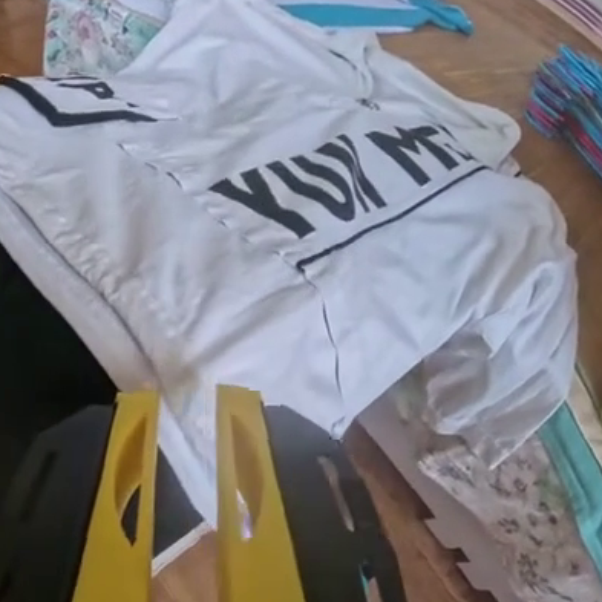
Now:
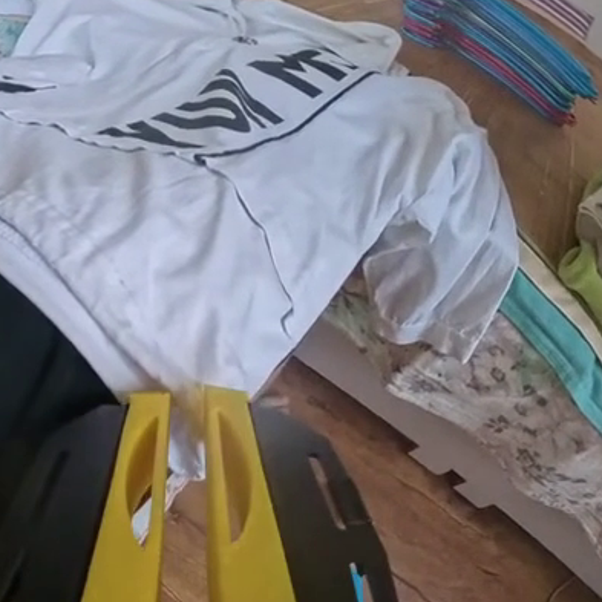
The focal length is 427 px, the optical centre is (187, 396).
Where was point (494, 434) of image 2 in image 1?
[503, 532]
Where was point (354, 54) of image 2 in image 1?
[471, 141]
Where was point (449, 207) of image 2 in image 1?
[517, 329]
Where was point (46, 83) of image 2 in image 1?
[168, 114]
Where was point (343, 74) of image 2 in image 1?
[455, 163]
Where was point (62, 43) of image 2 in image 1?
[189, 60]
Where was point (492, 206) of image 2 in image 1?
[558, 335]
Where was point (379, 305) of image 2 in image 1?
[429, 394]
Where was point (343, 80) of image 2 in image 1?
[454, 170]
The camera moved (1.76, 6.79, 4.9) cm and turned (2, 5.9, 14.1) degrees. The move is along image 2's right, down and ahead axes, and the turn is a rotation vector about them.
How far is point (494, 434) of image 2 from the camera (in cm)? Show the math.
Same point in image 1: (503, 532)
Lens distortion: too large to triangulate
Depth ≈ 67.1 cm
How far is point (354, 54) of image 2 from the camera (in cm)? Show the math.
Same point in image 1: (471, 141)
Lens distortion: too large to triangulate
Depth ≈ 52.5 cm
